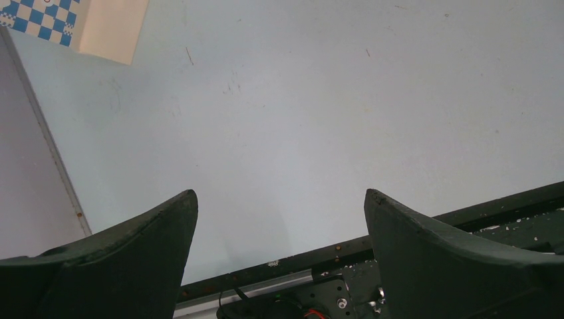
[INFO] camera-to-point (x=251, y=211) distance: 41.4 cm
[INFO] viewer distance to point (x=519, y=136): 36.6 cm
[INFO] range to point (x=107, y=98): 41.2 cm
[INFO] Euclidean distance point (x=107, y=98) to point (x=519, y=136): 56.6 cm
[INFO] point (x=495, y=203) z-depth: 38.1 cm
